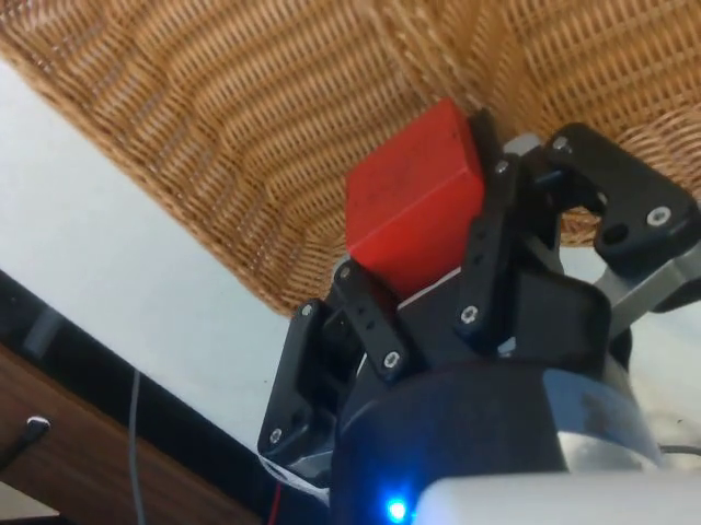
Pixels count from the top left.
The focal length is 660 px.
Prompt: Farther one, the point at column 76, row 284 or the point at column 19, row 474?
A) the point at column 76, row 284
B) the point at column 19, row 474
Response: B

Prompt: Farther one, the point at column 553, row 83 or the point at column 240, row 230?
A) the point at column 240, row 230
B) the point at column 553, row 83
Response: A

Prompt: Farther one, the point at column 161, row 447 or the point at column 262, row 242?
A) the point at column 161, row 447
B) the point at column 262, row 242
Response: A

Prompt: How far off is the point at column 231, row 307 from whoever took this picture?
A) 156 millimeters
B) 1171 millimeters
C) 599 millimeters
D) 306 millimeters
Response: C

